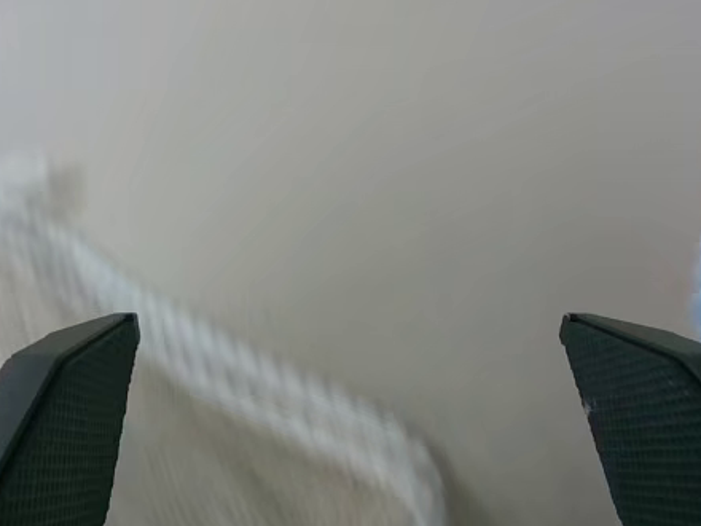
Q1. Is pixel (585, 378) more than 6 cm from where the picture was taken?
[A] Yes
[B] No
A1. [A] Yes

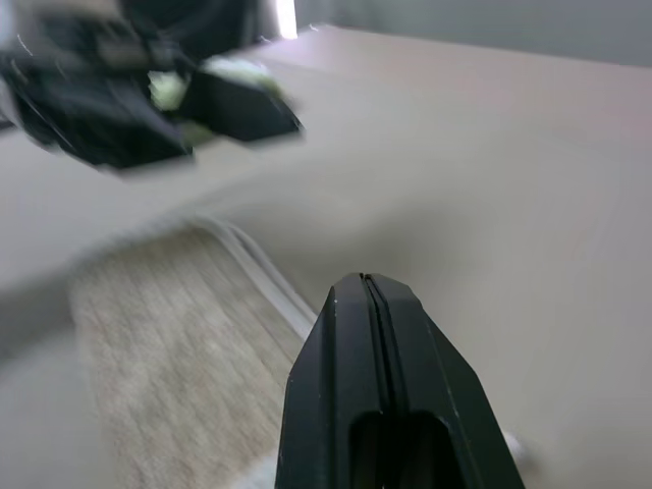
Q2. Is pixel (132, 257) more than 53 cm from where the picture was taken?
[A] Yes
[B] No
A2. [B] No

